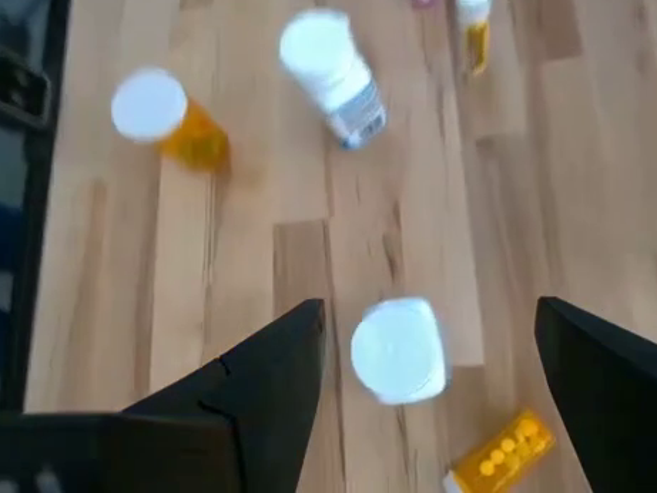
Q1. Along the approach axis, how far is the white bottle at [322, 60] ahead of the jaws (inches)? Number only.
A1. 6.3

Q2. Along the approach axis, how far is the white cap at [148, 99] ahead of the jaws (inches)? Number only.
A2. 7.4

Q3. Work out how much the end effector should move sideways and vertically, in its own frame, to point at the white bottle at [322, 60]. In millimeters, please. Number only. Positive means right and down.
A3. -48, -57

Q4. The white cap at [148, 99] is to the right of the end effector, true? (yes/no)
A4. no

